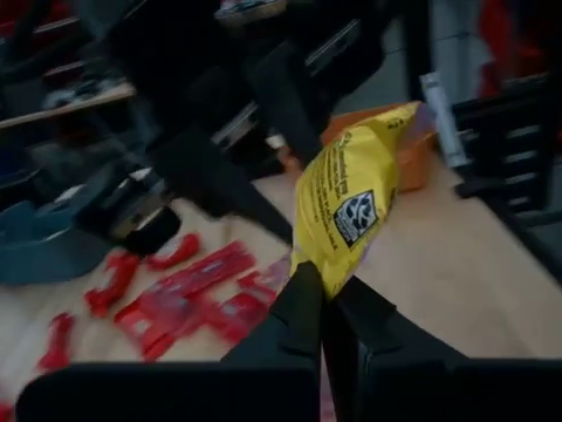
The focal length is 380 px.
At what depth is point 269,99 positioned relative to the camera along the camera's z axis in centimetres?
17.2

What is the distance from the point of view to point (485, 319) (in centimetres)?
32.7

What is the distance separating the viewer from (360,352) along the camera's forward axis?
0.065 m

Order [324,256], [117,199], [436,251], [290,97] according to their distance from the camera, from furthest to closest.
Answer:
[436,251]
[117,199]
[290,97]
[324,256]

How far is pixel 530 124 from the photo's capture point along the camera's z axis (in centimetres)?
61.4

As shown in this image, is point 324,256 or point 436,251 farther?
point 436,251

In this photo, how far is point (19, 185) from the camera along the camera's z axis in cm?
213.0

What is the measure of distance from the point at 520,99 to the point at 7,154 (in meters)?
3.526

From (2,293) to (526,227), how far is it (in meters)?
0.706

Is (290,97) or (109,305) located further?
(109,305)

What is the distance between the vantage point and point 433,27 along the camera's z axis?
0.535m

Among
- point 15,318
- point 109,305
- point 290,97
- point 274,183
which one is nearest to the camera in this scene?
point 290,97

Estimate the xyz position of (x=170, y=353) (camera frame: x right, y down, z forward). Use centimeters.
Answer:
(-11.3, 14.5, 38.3)

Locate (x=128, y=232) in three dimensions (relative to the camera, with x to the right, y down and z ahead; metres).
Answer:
(-0.083, 0.012, 0.204)

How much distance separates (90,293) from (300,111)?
41.0cm

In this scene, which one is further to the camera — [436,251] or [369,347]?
[436,251]

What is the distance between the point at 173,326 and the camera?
1.327 feet

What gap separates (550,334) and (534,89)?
48.7 centimetres

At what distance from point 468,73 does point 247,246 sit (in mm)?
1562

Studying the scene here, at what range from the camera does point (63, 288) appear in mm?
530

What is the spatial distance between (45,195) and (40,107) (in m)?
0.680

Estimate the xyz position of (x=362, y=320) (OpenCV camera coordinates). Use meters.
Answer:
(0.015, 0.020, 0.070)

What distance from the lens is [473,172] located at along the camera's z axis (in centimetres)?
52.0
